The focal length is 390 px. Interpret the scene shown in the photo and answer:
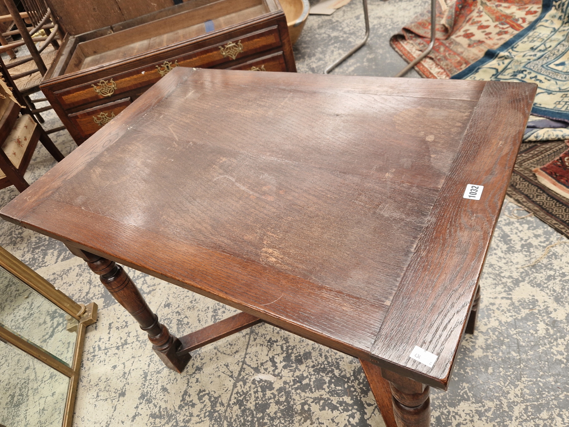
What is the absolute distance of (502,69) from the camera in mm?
2202

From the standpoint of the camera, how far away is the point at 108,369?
148 cm

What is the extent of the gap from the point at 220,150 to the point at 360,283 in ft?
1.78

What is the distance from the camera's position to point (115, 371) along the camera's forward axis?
147cm

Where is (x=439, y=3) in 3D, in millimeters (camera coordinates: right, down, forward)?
(1147, -1558, 2937)

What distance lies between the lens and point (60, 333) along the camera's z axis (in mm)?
1468

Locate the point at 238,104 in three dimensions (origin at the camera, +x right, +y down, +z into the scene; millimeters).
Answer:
(-136, -322, 1150)

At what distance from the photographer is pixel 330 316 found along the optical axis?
62 centimetres

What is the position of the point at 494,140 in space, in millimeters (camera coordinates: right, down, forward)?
(431, -151, 822)

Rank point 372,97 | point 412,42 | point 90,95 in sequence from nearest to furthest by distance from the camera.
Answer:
point 372,97 < point 90,95 < point 412,42

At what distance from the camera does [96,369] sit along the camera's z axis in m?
1.49

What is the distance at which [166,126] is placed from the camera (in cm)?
114

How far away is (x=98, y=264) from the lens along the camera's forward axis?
106 cm

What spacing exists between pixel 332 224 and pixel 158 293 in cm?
118

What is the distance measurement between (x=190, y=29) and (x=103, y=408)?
1998mm

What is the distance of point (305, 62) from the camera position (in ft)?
9.23

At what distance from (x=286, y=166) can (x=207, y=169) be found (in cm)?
20

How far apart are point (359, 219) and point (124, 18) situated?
224 centimetres

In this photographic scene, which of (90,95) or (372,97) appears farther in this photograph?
(90,95)

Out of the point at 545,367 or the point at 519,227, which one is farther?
the point at 519,227

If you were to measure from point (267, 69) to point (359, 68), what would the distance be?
793 millimetres

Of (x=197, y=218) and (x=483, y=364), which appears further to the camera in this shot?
(x=483, y=364)

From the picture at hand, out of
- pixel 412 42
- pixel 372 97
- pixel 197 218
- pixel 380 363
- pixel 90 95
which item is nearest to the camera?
pixel 380 363
